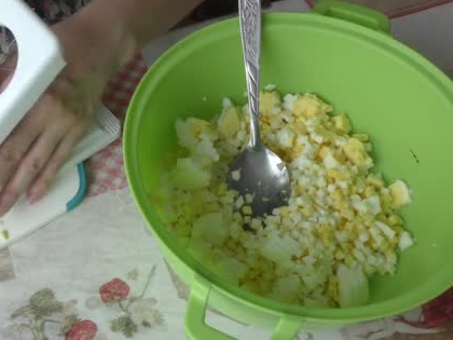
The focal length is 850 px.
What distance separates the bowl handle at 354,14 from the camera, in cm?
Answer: 76.3
